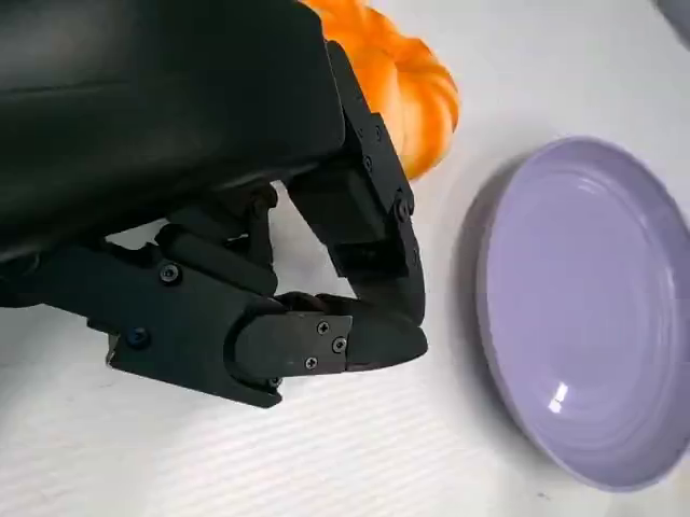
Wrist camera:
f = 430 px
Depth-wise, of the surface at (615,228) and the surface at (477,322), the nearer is the surface at (477,322).
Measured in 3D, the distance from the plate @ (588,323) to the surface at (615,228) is 7.0 centimeters.
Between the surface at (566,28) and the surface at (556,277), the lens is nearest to the surface at (556,277).
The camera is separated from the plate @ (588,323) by 26.3 centimeters.
